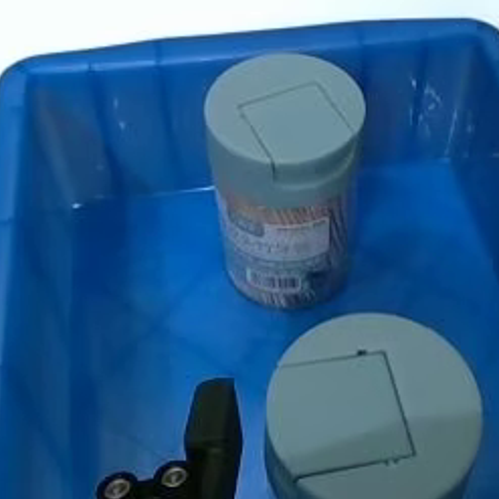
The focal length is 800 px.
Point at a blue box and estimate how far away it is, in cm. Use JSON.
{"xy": [110, 310], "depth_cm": 28.5}
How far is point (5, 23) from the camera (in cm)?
40.0
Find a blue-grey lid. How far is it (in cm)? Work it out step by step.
Location: (374, 401)
Opposite edges: (268, 410), (476, 452)
Size in pixels = sqrt((476 - 268)^2 + (452 - 410)^2) = 212 px
Physical size: about 4.8 cm
Depth = focal length * physical size / size in pixels = 800 * 4.8 / 212 = 18.1 cm
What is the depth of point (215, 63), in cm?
28.8
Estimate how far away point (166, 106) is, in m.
0.295
